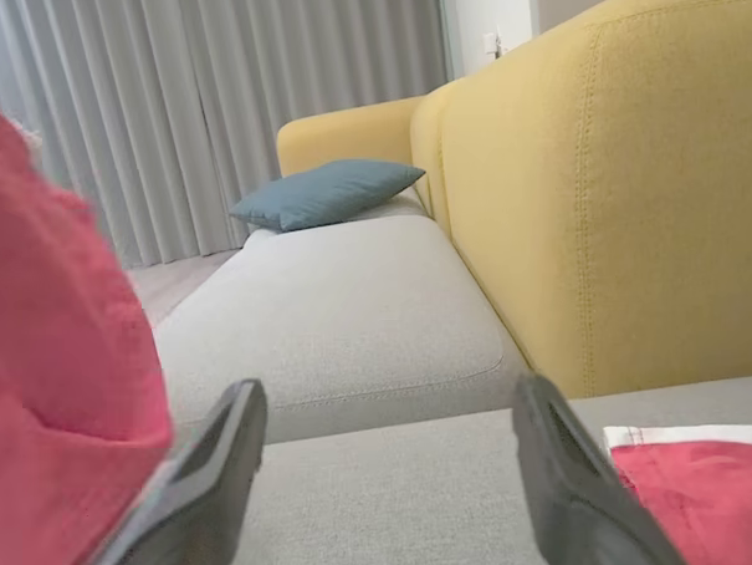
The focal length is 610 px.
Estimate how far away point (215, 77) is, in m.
3.494
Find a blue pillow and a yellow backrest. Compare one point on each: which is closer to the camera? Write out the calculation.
Blue pillow: at (316, 197), depth ≈ 170.4 cm
Yellow backrest: at (664, 169), depth ≈ 51.0 cm
Comparison: 51.0 < 170.4
Answer: yellow backrest
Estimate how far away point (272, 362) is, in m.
0.710
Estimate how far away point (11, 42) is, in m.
3.434
